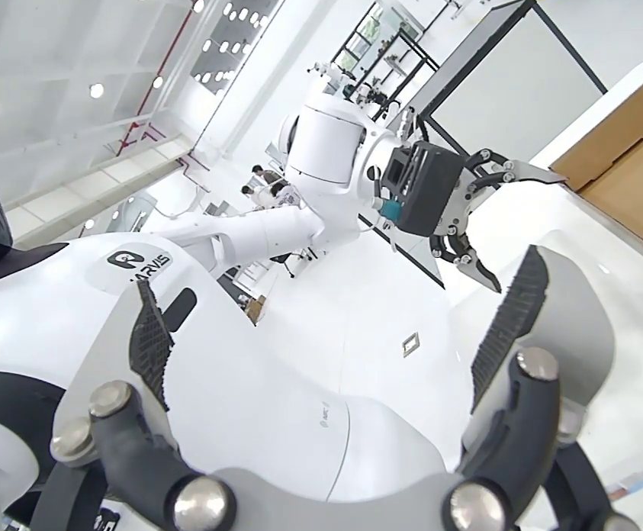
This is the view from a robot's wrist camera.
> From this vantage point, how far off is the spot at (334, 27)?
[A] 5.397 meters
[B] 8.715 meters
A
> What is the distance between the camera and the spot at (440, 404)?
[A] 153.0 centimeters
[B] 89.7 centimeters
A
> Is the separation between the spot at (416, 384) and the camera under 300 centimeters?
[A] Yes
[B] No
A
